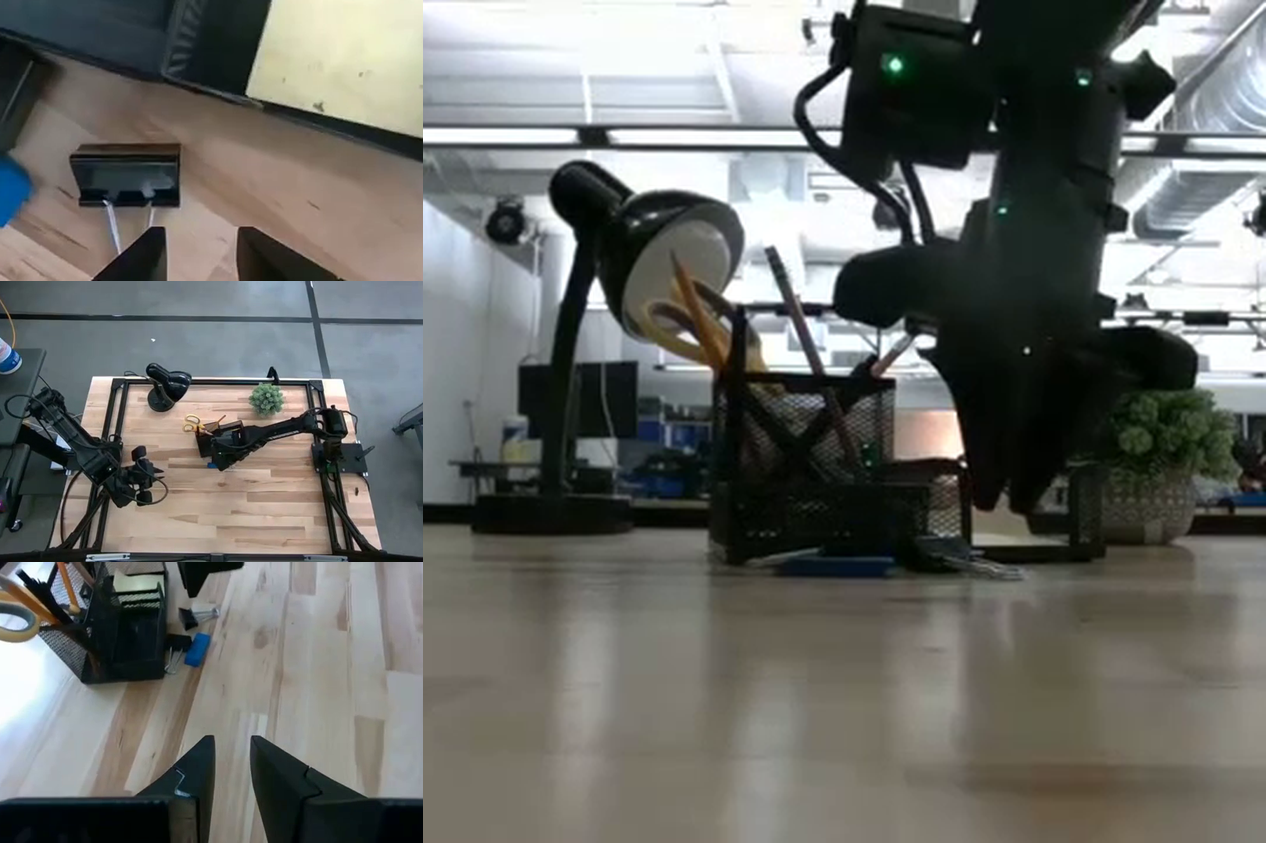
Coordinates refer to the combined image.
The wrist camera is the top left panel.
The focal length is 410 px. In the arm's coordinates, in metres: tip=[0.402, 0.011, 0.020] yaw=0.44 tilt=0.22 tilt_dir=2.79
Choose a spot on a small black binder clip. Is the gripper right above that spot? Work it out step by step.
Small black binder clip: at (124, 177)
Going straight down, the gripper lands at: (211, 213)
Offset right in the image ≈ -0.026 m
Offset up in the image ≈ 0.013 m
Image right, in the arm's axes = (cos(yaw), sin(yaw)) = (cos(0.44), sin(0.44)) = (0.905, 0.426)
Image up, in the arm's axes = (-sin(yaw), cos(yaw)) = (-0.426, 0.905)
Move = offset right · image right + offset up · image up = -0.026 · (0.905, 0.426) + 0.013 · (-0.426, 0.905) = (-0.029, 0.001) m
Goal = tip + move = (0.402, 0.011) + (-0.029, 0.001) = (0.373, 0.012) m
Distance to move = √((-0.029)² + 0.001²) = 0.029 m
Lined up (within 0.02 m)? 0.029 ≥ 0.02, so no
